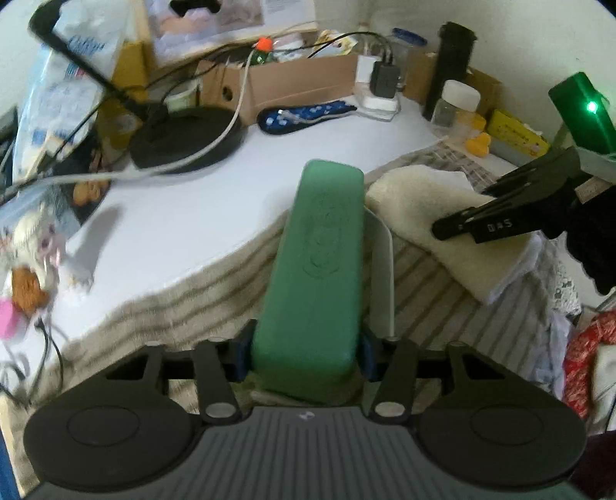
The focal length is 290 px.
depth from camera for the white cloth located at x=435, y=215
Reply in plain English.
23.8 cm or so.
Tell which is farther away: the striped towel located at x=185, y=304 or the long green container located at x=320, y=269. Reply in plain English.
The striped towel, it's more distant.
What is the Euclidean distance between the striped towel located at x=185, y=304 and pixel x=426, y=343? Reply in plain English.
roughly 19.1 cm
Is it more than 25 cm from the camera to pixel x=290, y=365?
No.
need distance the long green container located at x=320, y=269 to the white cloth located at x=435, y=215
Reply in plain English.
Around 15.3 cm, point to point.
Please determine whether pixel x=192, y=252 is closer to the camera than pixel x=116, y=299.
No.
